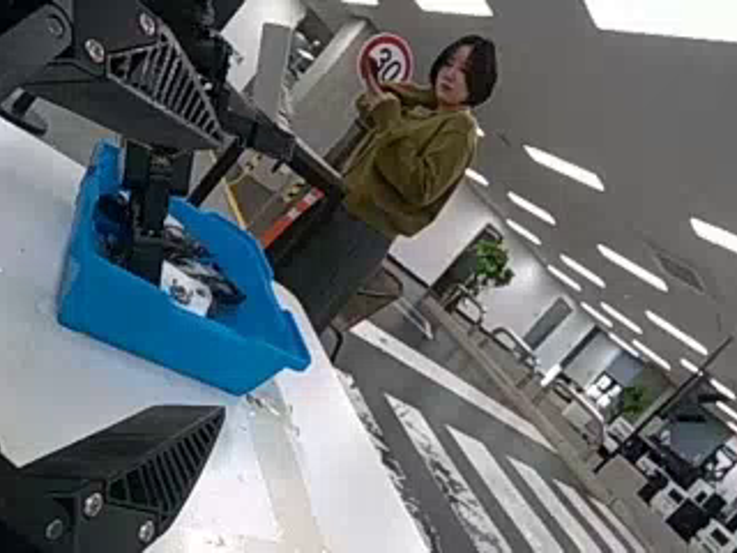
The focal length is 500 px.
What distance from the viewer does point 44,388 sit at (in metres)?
0.358

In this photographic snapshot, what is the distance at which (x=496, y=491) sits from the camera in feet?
10.985

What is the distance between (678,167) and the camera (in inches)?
146.69

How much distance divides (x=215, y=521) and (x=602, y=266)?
6742 mm

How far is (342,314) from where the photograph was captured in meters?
2.311

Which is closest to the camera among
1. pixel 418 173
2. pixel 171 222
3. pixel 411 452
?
pixel 171 222

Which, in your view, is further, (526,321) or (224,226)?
(526,321)

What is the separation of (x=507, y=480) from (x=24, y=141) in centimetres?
383.9

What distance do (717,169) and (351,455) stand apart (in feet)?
12.727

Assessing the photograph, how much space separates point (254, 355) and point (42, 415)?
177 millimetres

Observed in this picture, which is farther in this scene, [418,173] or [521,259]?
[521,259]

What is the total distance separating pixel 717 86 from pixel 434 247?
12.484ft

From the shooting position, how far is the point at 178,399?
446 millimetres

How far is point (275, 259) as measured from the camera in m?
1.626

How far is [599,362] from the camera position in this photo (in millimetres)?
6073

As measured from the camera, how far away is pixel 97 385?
393 millimetres

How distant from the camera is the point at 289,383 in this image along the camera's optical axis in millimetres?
626

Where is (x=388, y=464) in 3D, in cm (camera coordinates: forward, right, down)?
(254.9, 10.3, 95.8)

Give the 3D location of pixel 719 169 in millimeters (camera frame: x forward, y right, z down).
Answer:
(3345, 2481, -758)

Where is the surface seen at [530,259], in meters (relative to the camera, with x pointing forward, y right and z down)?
(6.248, 2.073, -0.220)

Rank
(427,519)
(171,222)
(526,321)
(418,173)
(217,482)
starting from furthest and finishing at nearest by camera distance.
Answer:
(526,321), (427,519), (418,173), (171,222), (217,482)

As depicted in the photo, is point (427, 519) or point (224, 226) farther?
point (427, 519)

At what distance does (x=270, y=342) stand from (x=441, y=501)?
2.399 metres
